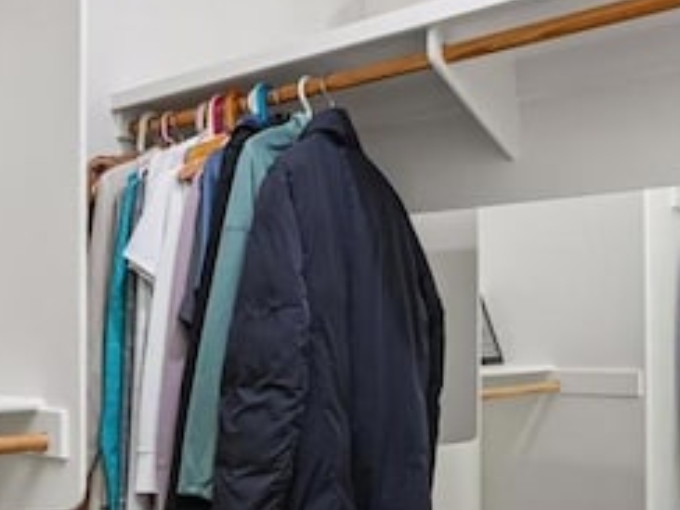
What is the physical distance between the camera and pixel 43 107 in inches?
62.0

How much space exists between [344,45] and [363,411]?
67 centimetres

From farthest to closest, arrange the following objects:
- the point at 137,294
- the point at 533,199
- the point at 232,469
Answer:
the point at 533,199, the point at 137,294, the point at 232,469

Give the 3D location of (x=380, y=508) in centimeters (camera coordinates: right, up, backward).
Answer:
(6, -43, -150)

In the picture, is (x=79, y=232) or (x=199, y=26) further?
(x=199, y=26)

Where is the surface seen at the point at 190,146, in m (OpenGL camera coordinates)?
(-0.29, 0.21, -1.69)

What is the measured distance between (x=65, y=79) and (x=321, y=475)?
2.70ft

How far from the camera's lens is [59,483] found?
1503mm

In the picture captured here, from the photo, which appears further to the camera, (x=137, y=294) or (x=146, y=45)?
(x=146, y=45)

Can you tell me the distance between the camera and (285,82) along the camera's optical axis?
6.10ft

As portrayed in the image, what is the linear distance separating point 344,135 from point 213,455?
2.06 feet

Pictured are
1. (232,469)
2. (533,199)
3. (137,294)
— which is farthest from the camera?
(533,199)

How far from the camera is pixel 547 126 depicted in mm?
1971

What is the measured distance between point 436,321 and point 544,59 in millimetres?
579

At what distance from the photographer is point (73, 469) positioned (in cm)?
149

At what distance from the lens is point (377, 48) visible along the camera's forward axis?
68.8 inches

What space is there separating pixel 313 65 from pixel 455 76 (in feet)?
0.89

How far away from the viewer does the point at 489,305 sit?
308cm

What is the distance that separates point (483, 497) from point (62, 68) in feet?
7.96

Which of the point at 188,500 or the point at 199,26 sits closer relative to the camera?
the point at 188,500

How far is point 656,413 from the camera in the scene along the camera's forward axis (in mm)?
3002

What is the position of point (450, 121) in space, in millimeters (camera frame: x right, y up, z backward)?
(223, 286, -2051)

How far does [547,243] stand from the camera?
3.06m
